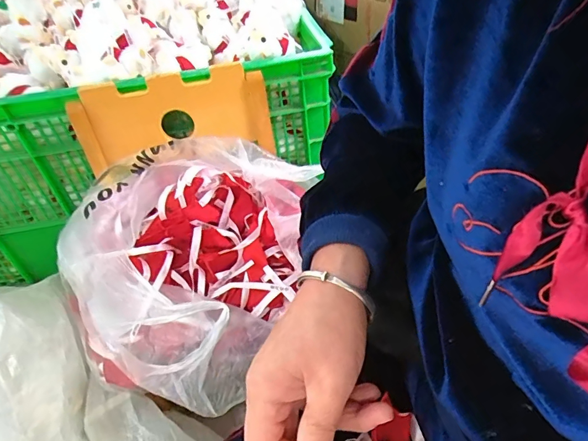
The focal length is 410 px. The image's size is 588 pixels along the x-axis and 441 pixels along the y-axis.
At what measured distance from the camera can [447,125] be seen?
26.8 cm

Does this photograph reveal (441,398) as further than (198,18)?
No

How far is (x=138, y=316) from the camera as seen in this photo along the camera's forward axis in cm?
54.1

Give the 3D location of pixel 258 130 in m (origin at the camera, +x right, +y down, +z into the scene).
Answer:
(-0.063, -0.162, 0.743)

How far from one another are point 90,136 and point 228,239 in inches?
10.75

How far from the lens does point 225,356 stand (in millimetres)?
533

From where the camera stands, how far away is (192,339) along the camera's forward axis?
1.770ft

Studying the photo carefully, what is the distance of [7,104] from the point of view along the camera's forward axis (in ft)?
2.00

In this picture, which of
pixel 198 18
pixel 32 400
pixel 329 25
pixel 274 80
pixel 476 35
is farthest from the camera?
pixel 329 25

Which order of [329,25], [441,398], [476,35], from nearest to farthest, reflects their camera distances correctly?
[476,35] → [441,398] → [329,25]

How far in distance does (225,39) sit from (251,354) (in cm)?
57.1

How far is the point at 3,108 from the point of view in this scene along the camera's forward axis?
61.5 centimetres

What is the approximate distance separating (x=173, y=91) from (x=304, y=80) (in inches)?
8.36

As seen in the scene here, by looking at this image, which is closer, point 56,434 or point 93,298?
point 56,434

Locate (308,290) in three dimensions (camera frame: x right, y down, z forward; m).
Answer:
(0.010, 0.048, 0.279)

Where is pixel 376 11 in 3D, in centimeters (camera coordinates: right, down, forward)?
(18.2, -45.7, 88.6)

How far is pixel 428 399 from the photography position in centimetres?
30.7

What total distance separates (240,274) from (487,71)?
1.393 ft

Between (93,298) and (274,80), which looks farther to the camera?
(274,80)

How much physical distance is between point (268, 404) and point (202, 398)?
325 millimetres

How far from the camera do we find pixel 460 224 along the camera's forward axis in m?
0.25

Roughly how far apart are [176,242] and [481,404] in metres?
0.47

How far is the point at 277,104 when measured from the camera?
728 millimetres
